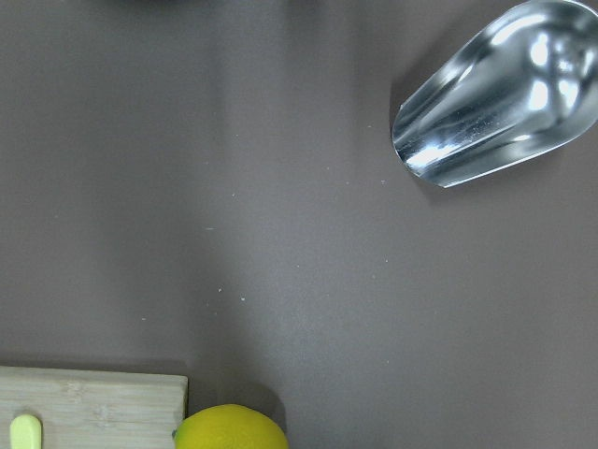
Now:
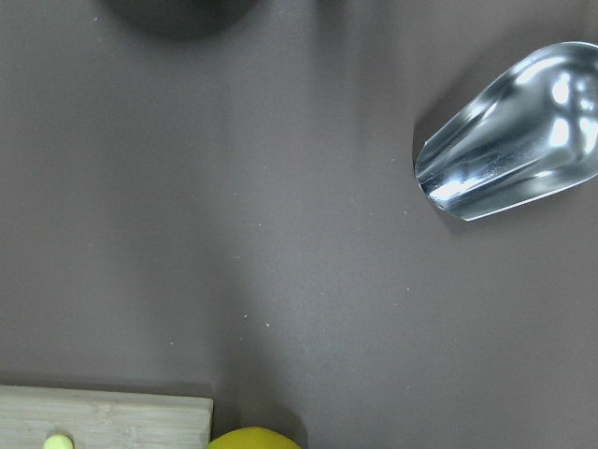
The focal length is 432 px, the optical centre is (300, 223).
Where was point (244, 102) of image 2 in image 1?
[214, 66]
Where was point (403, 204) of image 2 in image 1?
[380, 172]
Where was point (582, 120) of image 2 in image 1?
[561, 82]
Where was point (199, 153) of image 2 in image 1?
[168, 120]
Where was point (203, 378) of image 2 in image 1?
[177, 355]
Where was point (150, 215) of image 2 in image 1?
[119, 185]
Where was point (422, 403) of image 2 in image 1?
[403, 378]
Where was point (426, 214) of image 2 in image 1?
[403, 182]
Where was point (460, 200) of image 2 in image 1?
[437, 167]
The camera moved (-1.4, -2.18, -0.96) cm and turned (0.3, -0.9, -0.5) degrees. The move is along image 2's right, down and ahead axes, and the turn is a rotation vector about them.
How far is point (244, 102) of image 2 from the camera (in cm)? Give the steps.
Same point in image 1: (214, 66)
Lens distortion: small
With the camera's turn undone = (214, 66) rotated by (-0.3, 0.9, 0.5) degrees = (223, 68)
Shift in y = 68 - 102 = -34 px
Pixels from centre = 68 - 223 = -155 px
Depth = (focal length * move down - pixels from centre * move ahead) / shift = (432 * (-2.18) - (-155) * (-0.96)) / (-34) = (-941.76 - 148.8) / (-34) = -1090.56 / (-34) = 32.1 cm
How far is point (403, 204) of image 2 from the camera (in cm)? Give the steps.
Same point in image 1: (380, 172)
Lens distortion: small
With the camera's turn undone = (380, 172) rotated by (-0.3, 0.9, 0.5) degrees = (387, 175)
Shift in y = 175 - 204 = -29 px
Pixels from centre = 175 - 223 = -48 px
Depth = (focal length * move down - pixels from centre * move ahead) / shift = (432 * (-2.18) - (-48) * (-0.96)) / (-29) = (-941.76 - 46.08) / (-29) = -987.84 / (-29) = 34.1 cm
